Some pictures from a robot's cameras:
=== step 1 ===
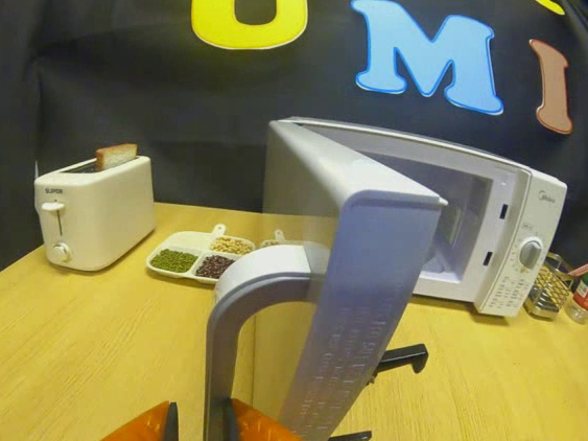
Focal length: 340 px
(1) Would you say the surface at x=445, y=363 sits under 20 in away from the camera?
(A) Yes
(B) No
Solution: (A) Yes
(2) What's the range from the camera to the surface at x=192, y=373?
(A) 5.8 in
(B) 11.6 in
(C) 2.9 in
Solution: (B) 11.6 in
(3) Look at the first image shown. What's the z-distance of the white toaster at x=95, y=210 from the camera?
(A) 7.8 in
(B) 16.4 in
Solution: (B) 16.4 in
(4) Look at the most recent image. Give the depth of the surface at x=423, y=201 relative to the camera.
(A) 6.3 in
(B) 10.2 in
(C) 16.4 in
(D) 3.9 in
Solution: (D) 3.9 in
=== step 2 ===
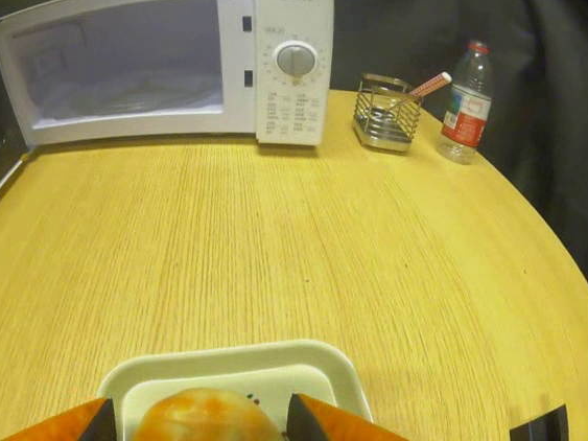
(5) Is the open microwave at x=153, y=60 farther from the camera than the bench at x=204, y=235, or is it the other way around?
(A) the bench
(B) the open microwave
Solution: (B) the open microwave
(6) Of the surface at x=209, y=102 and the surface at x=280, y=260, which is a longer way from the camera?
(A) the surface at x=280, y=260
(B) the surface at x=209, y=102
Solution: (B) the surface at x=209, y=102
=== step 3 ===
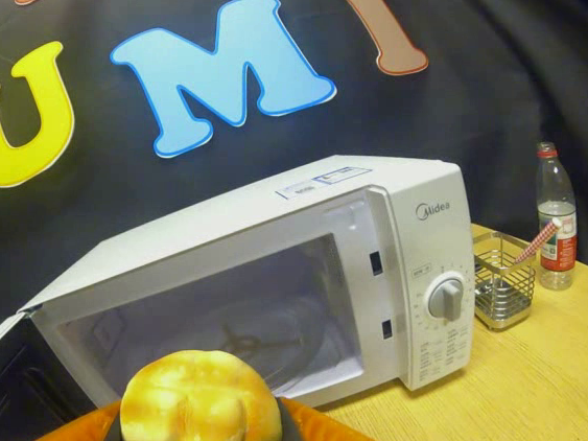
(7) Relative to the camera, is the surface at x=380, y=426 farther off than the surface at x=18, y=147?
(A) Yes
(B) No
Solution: (B) No
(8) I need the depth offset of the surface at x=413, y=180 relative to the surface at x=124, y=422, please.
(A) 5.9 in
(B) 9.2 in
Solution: (A) 5.9 in
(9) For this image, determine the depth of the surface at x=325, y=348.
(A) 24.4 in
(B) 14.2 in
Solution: (B) 14.2 in
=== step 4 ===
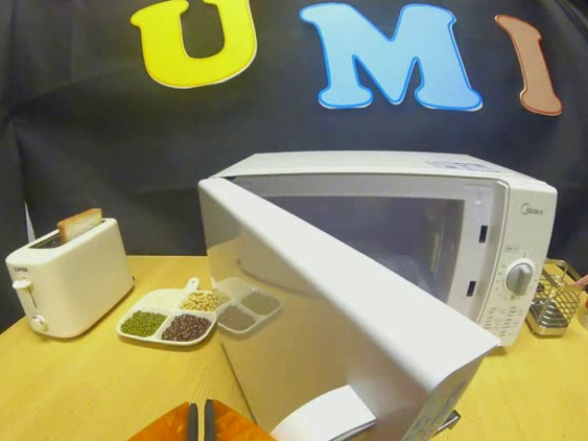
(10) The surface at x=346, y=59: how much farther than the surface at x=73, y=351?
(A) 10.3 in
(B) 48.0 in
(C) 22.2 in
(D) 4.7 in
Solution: (A) 10.3 in
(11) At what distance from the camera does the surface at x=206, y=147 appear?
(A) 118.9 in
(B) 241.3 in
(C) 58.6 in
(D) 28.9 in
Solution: (D) 28.9 in
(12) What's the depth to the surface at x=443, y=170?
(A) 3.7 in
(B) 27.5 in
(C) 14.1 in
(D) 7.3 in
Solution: (C) 14.1 in
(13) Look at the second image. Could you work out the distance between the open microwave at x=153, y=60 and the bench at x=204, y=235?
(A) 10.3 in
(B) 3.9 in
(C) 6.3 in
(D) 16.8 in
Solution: (A) 10.3 in
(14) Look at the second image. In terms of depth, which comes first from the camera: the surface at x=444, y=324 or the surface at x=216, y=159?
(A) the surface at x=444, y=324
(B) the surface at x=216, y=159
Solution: (A) the surface at x=444, y=324
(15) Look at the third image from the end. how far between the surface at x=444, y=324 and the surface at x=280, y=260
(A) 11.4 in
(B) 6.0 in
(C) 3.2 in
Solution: (B) 6.0 in
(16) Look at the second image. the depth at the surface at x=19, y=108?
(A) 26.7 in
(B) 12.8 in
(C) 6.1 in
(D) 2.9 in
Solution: (B) 12.8 in
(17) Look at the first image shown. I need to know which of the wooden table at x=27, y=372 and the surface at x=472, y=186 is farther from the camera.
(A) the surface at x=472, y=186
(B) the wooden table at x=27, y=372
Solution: (A) the surface at x=472, y=186
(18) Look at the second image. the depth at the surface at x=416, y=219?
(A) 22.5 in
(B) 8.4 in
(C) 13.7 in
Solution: (C) 13.7 in
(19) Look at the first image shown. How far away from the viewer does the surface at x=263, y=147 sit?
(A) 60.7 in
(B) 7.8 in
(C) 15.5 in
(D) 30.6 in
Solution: (D) 30.6 in
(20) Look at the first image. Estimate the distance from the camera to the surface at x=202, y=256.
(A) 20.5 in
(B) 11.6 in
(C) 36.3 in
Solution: (A) 20.5 in
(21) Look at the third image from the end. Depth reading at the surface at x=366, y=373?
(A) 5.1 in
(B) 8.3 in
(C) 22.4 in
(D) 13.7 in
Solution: (B) 8.3 in
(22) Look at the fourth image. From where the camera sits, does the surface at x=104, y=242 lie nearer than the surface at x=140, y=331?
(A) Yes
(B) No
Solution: (B) No
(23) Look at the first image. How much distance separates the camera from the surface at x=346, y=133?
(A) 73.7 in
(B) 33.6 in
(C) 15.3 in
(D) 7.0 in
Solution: (C) 15.3 in
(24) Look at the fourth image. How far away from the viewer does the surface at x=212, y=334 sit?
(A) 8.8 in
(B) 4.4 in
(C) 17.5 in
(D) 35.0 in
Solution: (C) 17.5 in
